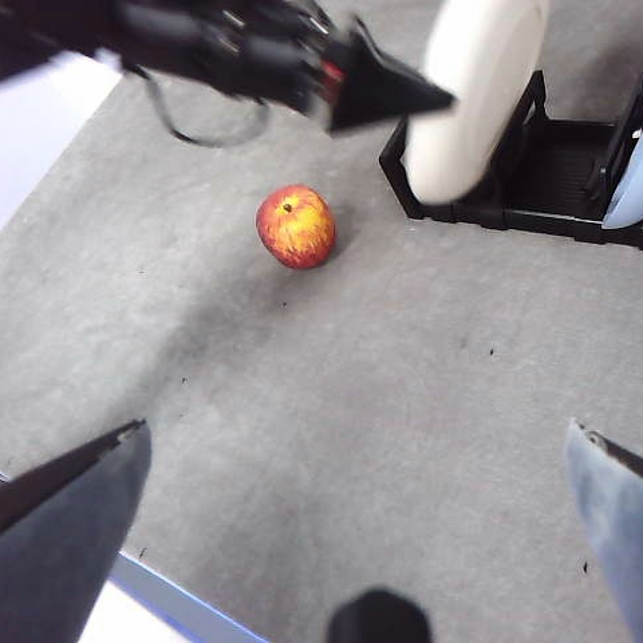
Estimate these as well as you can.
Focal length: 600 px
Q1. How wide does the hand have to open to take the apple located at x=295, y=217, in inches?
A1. About 3.1 inches

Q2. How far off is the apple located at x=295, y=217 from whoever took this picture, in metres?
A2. About 0.544 metres

